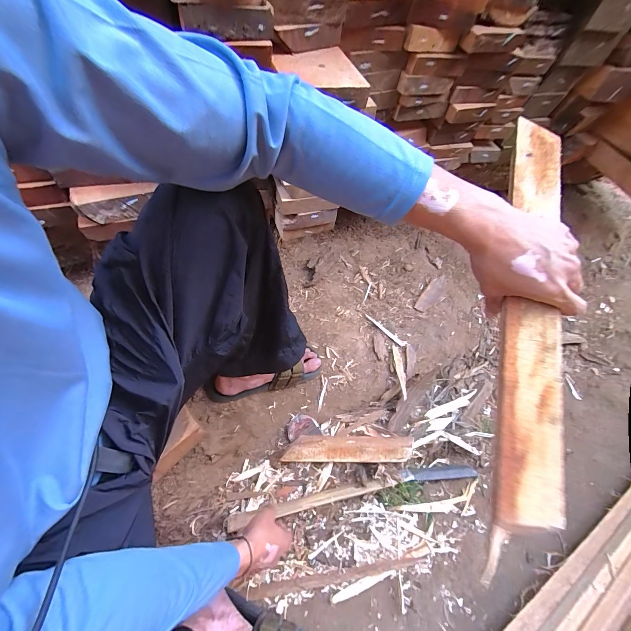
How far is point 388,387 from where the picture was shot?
73.8 centimetres

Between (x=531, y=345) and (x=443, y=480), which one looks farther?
(x=443, y=480)

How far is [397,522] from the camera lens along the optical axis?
0.636 meters

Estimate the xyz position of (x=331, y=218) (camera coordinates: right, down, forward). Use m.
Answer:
(0.033, -0.206, 0.617)

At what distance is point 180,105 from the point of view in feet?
0.667

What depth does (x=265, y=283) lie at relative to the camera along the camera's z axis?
1.461ft

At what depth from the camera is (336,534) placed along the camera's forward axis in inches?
24.38

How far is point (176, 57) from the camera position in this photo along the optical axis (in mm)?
196

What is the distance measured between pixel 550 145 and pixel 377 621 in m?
0.811

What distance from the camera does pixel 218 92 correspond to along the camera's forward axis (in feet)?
0.707

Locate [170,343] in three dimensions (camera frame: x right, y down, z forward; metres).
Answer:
(-0.173, 0.033, 0.349)

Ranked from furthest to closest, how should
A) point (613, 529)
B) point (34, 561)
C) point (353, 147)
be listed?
point (613, 529) → point (34, 561) → point (353, 147)

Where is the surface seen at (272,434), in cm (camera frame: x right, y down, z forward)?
(-10.0, 28.2, 69.0)

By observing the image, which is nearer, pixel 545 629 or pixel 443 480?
pixel 545 629

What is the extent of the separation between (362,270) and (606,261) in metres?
0.966

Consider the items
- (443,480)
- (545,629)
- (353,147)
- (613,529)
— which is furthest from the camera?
(443,480)

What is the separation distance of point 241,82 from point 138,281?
22.8 cm

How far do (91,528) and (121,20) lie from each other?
46.2 centimetres

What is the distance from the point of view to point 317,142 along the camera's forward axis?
0.262 metres

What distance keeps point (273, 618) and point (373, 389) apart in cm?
46.6

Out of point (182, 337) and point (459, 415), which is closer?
point (182, 337)

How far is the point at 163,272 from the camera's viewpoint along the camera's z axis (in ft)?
1.089

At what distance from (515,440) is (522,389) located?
0.169 ft
